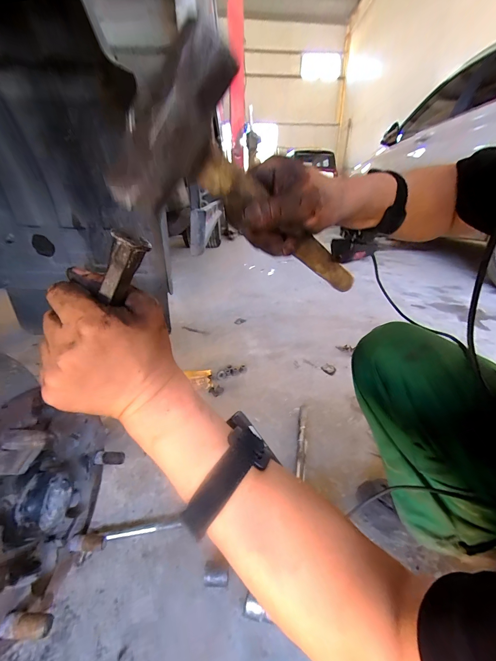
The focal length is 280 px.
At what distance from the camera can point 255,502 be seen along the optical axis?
0.628ft

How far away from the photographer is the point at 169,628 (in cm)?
42.5

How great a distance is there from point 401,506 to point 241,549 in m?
0.43

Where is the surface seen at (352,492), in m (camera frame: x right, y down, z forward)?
(0.229, 0.353, 0.619)

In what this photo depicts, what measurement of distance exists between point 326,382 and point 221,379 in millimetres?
355

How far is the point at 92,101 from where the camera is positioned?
1.423 ft

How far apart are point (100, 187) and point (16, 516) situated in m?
0.52

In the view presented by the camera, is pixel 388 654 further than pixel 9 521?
No

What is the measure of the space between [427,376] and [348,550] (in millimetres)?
255

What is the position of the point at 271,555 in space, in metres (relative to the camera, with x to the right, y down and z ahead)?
(0.015, 0.139, 0.176)

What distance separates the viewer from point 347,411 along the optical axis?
83.9cm

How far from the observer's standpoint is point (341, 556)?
0.562 ft

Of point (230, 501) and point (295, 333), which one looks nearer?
point (230, 501)

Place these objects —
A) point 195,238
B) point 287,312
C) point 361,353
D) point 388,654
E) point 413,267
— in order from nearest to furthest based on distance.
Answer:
point 388,654
point 361,353
point 195,238
point 287,312
point 413,267

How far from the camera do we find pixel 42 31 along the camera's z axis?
0.37 m

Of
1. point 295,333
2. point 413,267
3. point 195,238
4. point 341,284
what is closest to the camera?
point 341,284

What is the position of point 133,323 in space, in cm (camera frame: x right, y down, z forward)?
(-8.3, -0.5, 20.6)

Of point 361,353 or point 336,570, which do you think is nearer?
point 336,570

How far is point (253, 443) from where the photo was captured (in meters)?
0.22

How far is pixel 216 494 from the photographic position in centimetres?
19.3

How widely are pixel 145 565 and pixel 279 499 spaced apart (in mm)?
464

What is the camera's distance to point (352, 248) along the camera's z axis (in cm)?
35.9

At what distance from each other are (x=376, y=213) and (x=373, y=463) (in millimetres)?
583
